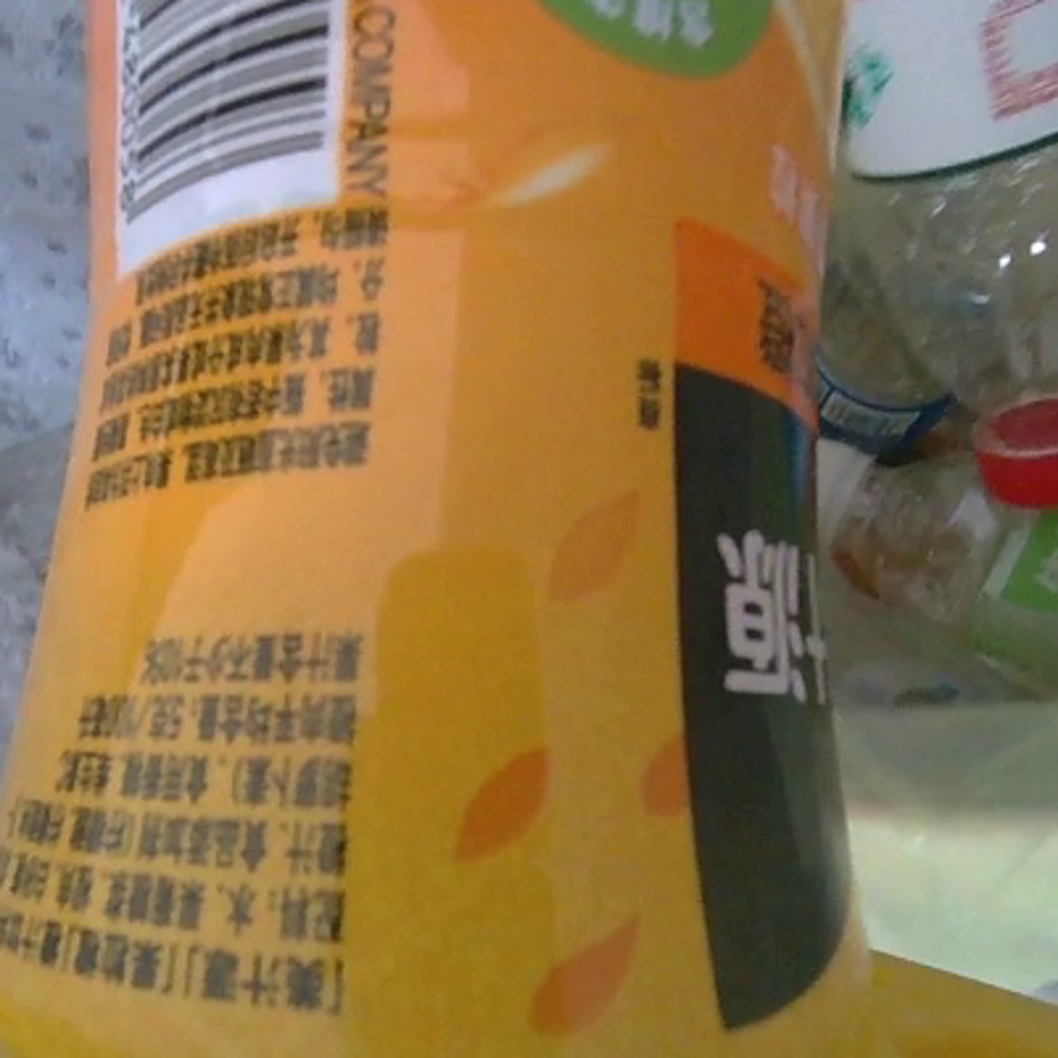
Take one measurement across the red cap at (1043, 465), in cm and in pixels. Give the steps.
Real span ≈ 2.9 cm
Endpoints: (1043, 399), (1043, 510)
Span in pixels = 510 − 399 = 111 px
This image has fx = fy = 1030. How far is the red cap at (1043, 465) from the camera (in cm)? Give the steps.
Depth = focal length × real span ÷ span in pixels = 1030 × 2.9 ÷ 111 = 26.9 cm
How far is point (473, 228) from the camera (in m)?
0.065
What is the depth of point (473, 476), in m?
0.061
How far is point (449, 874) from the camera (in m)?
0.056
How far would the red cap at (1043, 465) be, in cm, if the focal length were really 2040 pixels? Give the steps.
Depth = focal length × real span ÷ span in pixels = 2040 × 2.9 ÷ 111 = 53.3 cm
